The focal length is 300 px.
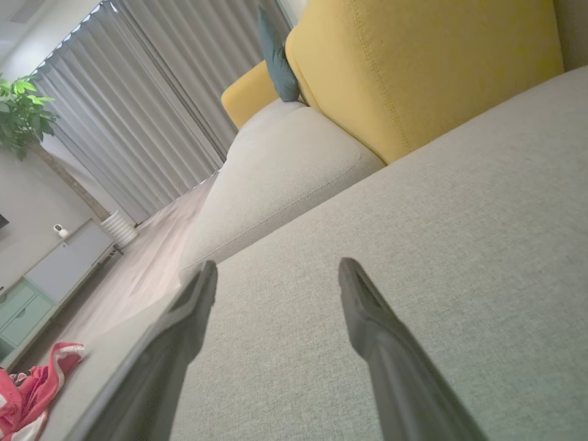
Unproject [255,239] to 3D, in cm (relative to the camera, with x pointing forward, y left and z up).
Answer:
(67.3, 8.7, -4.2)

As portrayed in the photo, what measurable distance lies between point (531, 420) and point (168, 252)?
229.6cm

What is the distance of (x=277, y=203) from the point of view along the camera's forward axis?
67.8 centimetres

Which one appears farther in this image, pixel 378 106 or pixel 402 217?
pixel 378 106

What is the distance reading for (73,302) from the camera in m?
2.666

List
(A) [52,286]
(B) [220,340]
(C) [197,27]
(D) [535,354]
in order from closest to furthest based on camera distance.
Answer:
(D) [535,354] → (B) [220,340] → (A) [52,286] → (C) [197,27]

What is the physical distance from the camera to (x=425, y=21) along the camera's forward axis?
48.4 cm

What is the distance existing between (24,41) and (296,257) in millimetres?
4549

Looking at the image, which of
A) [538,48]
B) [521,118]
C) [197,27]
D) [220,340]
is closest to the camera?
[220,340]

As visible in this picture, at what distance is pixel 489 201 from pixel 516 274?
8.7cm

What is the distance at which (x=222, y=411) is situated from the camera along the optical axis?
23.7cm

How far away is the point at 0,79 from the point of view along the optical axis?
283.5 centimetres

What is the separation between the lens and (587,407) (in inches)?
5.44

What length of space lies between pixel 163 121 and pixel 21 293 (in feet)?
8.000

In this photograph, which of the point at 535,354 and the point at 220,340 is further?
the point at 220,340

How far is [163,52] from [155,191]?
164.1 centimetres

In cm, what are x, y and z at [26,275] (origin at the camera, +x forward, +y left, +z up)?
(204.7, 199.2, -40.1)

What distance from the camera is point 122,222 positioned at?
10.963 ft

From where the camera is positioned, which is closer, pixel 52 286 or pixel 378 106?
pixel 378 106

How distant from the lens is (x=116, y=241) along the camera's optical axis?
314.8cm

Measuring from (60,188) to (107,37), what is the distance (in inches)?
68.61

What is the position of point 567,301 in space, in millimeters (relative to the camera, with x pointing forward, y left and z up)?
(178, -160, -47)

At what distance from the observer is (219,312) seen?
35.5 cm
